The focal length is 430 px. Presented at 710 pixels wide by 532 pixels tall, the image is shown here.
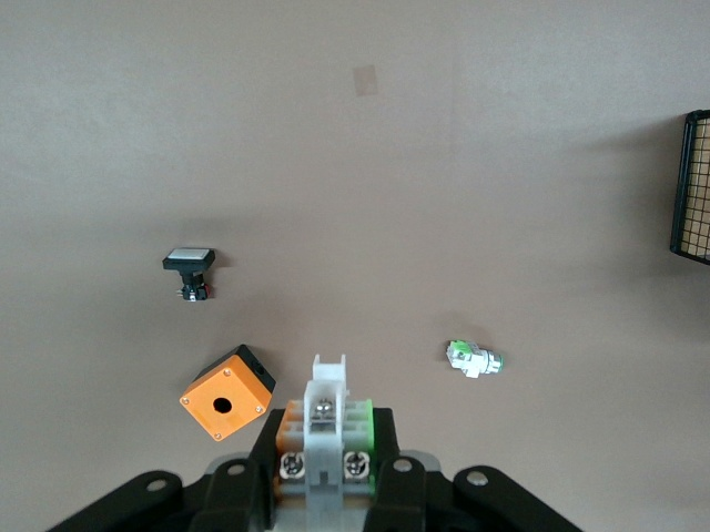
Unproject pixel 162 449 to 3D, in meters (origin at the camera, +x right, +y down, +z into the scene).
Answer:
(-0.275, 0.251, 0.599)

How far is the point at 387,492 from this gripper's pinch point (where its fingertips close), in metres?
0.065

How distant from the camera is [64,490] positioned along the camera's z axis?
0.620 meters

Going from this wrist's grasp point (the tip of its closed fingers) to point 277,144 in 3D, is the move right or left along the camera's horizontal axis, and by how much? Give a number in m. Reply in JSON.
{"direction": "left", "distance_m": 0.080}

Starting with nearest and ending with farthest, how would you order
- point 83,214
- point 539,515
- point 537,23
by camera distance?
point 539,515
point 537,23
point 83,214

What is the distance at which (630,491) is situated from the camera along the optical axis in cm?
60.9

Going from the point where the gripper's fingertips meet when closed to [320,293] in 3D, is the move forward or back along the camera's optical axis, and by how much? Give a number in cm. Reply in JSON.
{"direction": "forward", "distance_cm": 36.6}

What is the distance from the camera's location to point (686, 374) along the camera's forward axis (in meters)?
0.555

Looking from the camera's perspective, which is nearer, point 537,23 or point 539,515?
point 539,515

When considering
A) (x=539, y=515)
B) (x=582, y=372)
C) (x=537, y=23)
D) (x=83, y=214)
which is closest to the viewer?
(x=539, y=515)

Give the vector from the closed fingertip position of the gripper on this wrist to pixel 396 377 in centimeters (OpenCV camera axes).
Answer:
(6.0, 7.7, 39.8)

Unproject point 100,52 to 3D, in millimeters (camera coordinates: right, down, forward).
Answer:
(-276, -233, 455)

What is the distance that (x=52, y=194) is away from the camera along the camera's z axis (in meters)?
0.499

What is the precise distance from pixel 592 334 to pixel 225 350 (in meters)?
0.469

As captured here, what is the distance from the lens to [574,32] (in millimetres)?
445

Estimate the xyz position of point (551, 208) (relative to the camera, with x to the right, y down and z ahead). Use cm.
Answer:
(22.5, -7.2, 49.7)

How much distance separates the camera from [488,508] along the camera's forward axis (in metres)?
0.097

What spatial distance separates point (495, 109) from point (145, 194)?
16.06 inches

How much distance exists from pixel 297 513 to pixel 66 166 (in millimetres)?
518

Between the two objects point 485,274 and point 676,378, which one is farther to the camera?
point 676,378

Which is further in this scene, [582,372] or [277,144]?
[582,372]

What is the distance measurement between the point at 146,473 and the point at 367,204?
41.4 centimetres

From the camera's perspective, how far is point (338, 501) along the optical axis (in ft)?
0.423

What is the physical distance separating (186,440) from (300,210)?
0.363m

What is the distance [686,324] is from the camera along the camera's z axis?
0.536 metres

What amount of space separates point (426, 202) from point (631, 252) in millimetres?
256

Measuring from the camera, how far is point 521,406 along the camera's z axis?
57.2 centimetres
